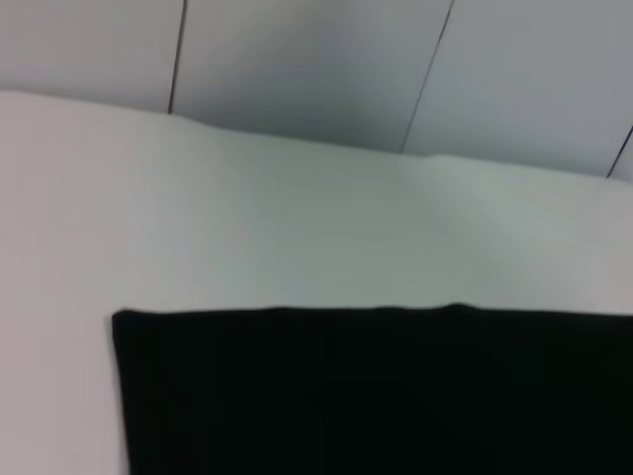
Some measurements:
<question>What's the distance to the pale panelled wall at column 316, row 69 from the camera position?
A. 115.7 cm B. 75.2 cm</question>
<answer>B.</answer>
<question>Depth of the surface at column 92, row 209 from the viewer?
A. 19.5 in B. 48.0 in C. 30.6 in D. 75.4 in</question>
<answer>A.</answer>
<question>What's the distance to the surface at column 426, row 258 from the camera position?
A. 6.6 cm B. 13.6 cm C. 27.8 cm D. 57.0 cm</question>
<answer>D.</answer>
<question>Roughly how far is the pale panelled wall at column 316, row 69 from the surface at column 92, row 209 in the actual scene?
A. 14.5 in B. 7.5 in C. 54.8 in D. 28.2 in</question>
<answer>A.</answer>
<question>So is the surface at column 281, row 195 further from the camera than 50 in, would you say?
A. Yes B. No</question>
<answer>B.</answer>
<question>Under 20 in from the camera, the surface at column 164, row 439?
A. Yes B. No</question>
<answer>A.</answer>
